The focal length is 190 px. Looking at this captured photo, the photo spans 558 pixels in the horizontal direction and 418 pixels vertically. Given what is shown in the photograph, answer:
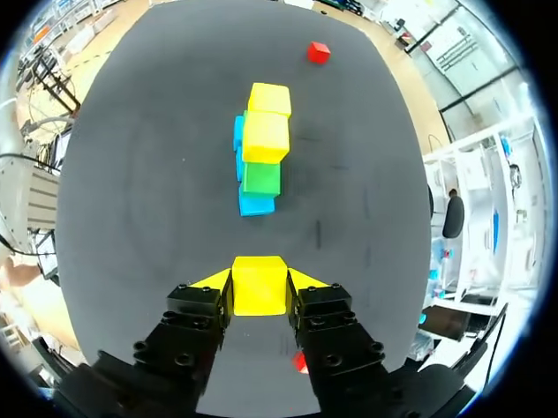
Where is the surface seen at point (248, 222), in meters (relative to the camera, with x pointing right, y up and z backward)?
(-0.033, -0.015, -0.198)

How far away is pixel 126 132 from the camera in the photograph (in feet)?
0.537

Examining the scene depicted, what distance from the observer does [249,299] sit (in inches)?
3.66

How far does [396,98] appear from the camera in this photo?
1.031 ft

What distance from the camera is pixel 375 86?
295mm

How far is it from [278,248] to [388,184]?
0.204 metres

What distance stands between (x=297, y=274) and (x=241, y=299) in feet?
0.109

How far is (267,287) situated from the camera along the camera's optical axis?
9.5 centimetres

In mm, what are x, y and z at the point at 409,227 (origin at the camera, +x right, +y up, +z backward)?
(233, -35, -273)

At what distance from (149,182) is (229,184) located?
9.4 centimetres

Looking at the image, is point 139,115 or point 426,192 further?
point 426,192

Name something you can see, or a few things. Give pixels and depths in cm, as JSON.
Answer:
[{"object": "yellow cube", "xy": [258, 285], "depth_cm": 9.4}]

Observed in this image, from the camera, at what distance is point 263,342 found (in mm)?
189

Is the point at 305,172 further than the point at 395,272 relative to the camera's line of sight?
No

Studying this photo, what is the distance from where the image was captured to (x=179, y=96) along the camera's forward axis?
0.615ft

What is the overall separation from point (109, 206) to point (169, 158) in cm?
9.8

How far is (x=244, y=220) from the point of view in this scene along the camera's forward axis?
197 mm

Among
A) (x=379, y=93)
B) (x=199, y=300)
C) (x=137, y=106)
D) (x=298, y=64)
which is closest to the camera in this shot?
(x=199, y=300)
